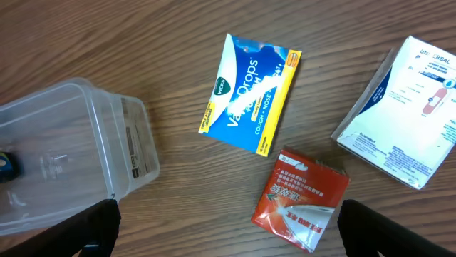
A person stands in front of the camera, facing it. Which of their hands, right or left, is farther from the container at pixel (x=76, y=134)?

left

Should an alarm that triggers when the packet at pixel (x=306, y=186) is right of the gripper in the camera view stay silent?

no

